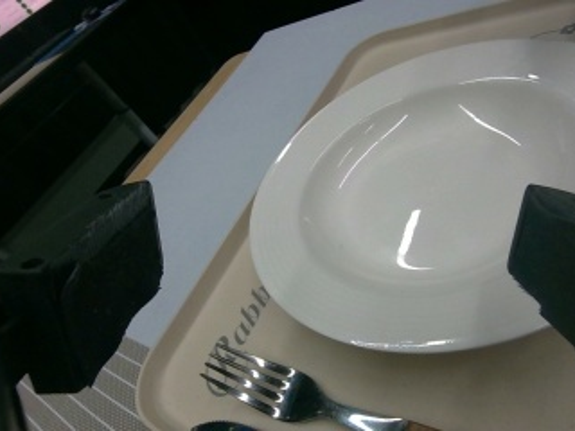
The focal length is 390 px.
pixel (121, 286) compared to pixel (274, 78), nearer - Pixel (121, 286)
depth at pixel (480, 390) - 15.3 cm
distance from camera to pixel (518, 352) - 15.4 cm
